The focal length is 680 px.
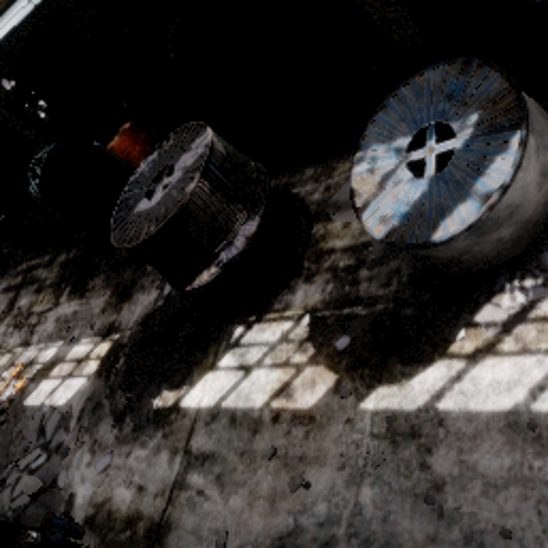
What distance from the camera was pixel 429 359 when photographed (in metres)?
6.99

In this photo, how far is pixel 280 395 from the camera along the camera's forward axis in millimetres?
8287

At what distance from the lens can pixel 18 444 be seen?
12.5m

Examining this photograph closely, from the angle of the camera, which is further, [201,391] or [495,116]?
[201,391]

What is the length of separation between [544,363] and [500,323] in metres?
0.61

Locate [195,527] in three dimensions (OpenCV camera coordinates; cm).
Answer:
(-89, 274, 826)

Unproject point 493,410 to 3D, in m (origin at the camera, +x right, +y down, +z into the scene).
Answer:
(1.88, 1.11, 6.25)

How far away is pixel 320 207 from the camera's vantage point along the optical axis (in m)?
9.52

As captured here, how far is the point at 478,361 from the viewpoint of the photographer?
21.6ft

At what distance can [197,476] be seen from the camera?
8656 mm

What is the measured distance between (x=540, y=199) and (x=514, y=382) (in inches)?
65.0

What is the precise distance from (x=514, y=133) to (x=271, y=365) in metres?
4.11

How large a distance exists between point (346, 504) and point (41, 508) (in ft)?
18.6

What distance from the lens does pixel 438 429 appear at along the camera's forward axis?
21.5 ft

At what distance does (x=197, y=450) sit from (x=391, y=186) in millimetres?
4142

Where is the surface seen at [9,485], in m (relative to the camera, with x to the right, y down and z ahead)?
(-4.14, 3.18, 11.34)

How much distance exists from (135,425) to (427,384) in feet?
15.8

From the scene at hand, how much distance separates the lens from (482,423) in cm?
627

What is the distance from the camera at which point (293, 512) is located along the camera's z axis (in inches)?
289
